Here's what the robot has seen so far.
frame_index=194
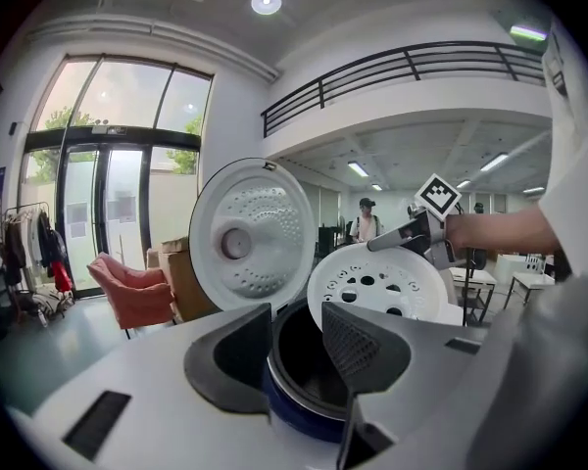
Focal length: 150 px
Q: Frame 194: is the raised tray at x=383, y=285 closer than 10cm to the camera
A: no
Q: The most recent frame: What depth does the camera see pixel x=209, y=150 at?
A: ~231.8cm
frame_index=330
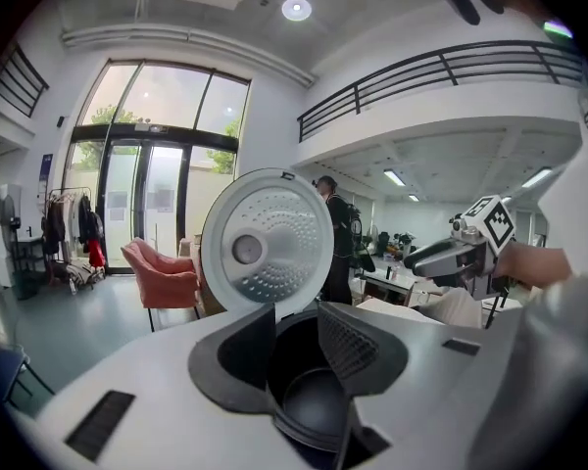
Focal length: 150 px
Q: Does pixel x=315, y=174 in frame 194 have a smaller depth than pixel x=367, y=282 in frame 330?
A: no
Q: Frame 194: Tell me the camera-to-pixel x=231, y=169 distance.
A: ~18.4cm
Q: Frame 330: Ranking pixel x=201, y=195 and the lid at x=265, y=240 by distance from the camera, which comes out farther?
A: pixel x=201, y=195
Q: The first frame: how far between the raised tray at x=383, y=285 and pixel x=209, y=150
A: ~319.1cm
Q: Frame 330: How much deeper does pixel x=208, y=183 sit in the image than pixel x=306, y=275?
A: ~222.9cm
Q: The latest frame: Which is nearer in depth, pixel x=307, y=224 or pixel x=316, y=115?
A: pixel x=307, y=224
